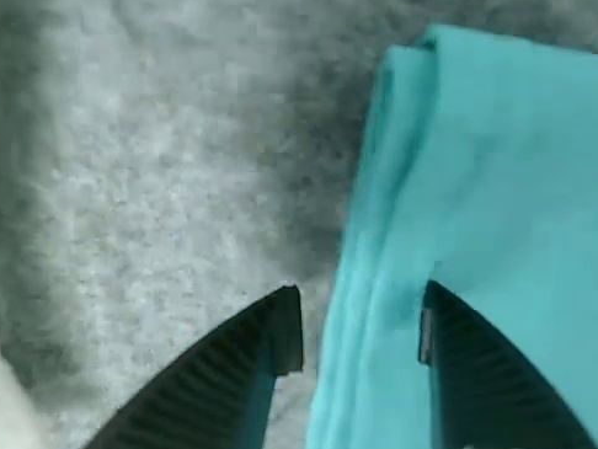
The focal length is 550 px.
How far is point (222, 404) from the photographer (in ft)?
0.307

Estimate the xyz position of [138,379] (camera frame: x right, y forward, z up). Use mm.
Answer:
(-42, 149, -40)

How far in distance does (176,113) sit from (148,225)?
27 mm

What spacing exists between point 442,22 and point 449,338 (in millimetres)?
59

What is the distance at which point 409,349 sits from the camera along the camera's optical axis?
12.5 cm

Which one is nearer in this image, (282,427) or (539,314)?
(539,314)

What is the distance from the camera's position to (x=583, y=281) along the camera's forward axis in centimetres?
11.9

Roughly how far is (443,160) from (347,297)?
0.037 m

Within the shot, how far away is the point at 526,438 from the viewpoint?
0.260 feet

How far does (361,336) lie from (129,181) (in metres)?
0.060

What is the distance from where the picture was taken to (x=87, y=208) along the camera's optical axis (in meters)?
0.122

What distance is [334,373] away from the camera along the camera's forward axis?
0.425 ft

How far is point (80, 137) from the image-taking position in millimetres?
113

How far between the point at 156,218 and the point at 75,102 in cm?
2.8

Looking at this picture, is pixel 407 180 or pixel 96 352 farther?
pixel 96 352

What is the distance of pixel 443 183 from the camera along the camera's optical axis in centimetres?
11.1

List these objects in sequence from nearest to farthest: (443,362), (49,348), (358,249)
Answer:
(443,362) → (358,249) → (49,348)

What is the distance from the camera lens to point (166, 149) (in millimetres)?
115

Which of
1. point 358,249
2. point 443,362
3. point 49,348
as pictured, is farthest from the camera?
point 49,348

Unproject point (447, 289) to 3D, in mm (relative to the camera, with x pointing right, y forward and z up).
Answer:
(32, 119, -14)

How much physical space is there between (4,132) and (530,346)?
12.0 cm

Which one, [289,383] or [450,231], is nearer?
[450,231]

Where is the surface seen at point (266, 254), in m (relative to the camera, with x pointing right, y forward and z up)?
(-0.007, 0.127, -0.007)
